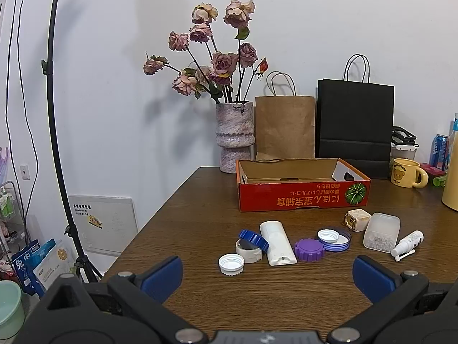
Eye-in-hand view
Q1. Would a ruler show the purple lid at (306, 249) as wider than 3 cm? Write 1 for yes and 0 for no.
A1. 1

Q2. Depth comparison between the blue cap at (251, 236) and the cardboard box at (320, 183): which is farther?
A2. the cardboard box

